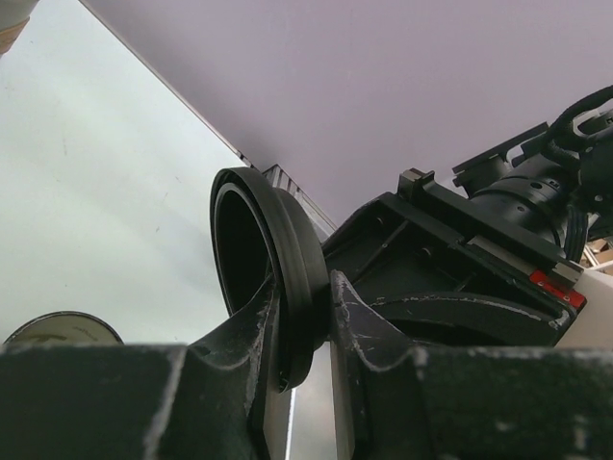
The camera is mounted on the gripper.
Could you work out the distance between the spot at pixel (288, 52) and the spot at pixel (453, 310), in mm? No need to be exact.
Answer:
Approximately 625 millimeters
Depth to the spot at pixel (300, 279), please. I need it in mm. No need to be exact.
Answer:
Approximately 121 millimeters
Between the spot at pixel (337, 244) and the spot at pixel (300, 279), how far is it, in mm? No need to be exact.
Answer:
Approximately 72 millimeters
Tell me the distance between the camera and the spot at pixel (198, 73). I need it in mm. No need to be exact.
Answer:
Approximately 703 millimeters
